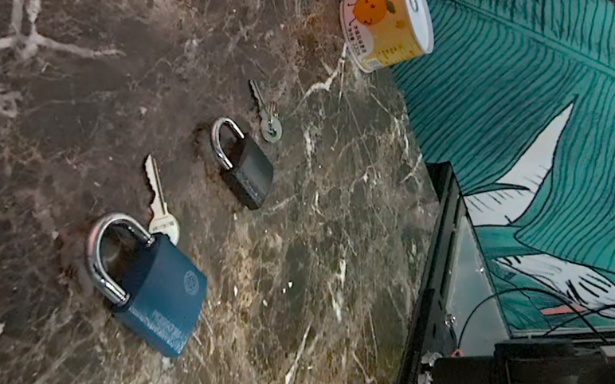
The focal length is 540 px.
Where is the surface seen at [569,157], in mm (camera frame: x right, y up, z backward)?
(316, 42, -651)

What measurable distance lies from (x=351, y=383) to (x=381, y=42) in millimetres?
266

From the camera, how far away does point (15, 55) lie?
0.20 meters

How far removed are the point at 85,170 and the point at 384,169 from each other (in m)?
0.33

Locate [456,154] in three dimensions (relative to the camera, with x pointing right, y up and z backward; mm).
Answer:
(194, 49, -700)

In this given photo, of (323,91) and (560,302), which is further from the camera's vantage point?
(560,302)

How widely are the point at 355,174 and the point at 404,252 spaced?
10.5 cm

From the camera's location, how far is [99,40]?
0.777 ft

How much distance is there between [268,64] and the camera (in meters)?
0.36

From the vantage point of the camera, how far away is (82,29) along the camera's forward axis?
23.0cm

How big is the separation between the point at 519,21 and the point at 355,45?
22.7 centimetres

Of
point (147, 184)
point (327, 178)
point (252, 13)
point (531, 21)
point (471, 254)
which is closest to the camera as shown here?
point (147, 184)

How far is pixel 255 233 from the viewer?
1.041 feet

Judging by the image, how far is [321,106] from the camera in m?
0.42

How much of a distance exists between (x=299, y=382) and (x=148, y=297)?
0.460 ft

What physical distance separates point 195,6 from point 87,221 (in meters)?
0.14

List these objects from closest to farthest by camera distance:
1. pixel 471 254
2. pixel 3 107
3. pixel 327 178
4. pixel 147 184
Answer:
pixel 3 107
pixel 147 184
pixel 327 178
pixel 471 254

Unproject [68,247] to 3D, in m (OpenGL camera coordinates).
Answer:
(-0.093, -0.019, -0.210)

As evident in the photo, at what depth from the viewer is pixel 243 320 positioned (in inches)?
11.60

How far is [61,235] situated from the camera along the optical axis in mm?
209

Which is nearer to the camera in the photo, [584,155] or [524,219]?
[584,155]

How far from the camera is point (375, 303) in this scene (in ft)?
1.45
